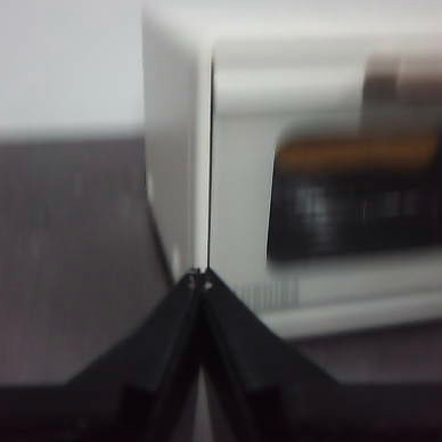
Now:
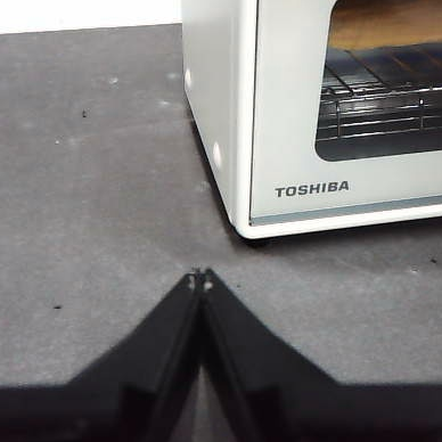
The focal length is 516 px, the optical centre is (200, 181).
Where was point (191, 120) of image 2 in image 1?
[152, 225]
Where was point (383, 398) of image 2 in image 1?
on the gripper
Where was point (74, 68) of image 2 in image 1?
[39, 171]
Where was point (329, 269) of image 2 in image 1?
hidden
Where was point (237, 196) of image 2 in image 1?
hidden
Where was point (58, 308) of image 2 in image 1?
hidden
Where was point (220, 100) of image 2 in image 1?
[180, 209]
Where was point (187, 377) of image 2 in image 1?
on the gripper
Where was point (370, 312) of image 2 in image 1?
hidden
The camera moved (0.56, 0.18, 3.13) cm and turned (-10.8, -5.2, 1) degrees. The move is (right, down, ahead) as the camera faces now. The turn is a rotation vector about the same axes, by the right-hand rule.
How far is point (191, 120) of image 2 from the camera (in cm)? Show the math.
In image 1: (152, 225)
Lens distortion: small
With the camera's turn undone = (152, 225) rotated by (10.8, 5.2, -1) degrees = (199, 128)
Parallax in x = 199 - 191 = 8 px, too small to triangulate
Depth ≈ 45.4 cm
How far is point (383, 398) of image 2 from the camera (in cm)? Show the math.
In image 1: it moves with the camera, so can't triangulate
Depth ≈ 5.5 cm
